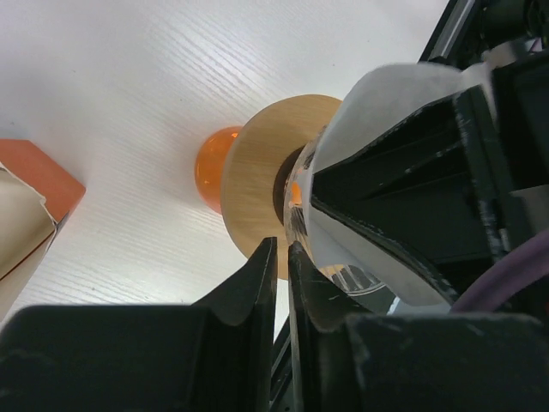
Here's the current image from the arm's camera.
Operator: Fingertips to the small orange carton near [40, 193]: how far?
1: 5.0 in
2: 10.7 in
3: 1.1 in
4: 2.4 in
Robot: 1
